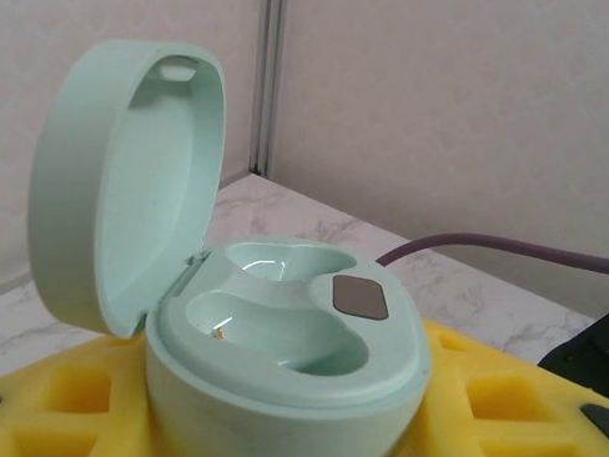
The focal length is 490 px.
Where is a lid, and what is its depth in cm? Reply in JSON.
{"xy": [85, 257], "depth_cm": 5.6}
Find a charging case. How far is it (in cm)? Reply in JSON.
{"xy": [300, 322], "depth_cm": 7.1}
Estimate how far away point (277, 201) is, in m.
0.844
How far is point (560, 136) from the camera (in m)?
0.661
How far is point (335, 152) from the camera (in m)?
0.886
